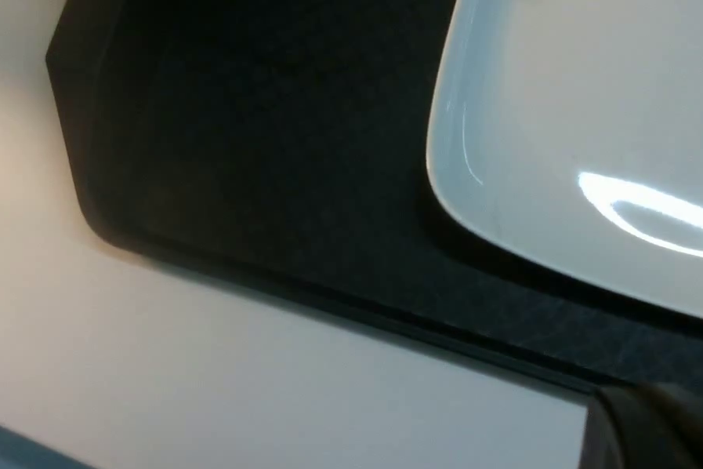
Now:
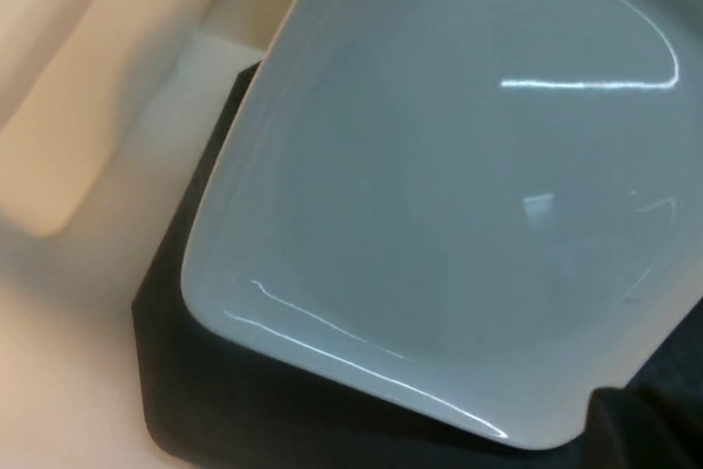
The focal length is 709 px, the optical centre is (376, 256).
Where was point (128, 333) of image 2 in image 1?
[52, 98]
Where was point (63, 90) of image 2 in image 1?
out of view
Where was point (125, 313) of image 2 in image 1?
[45, 71]
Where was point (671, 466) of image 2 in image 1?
on the gripper
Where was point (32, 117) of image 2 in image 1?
out of view
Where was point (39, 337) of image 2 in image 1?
out of view
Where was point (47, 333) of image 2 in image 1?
out of view
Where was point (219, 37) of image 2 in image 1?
out of view
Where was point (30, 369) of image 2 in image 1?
out of view
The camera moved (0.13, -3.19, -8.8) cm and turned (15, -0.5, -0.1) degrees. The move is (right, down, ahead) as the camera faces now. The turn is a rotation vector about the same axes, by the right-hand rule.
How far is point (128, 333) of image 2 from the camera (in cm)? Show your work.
Same point in image 1: (52, 98)
Lens distortion: small
Without the rotation = (52, 98) rotated by (-15, 0.5, 0.1) degrees = (67, 286)
Parallax in x = 67 - 128 = -61 px
Pixels from centre = 67 - 376 = -309 px
Depth = (focal length * move right - pixels from centre * move ahead) / parallax = (709 * 0.13 - (-309) * (-8.8)) / (-61) = (92.17 - 2719.2) / (-61) = -2627.03 / (-61) = 43.1 cm
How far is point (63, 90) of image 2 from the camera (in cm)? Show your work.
Same point in image 1: out of view, so can't triangulate
Depth ~ 44.7 cm
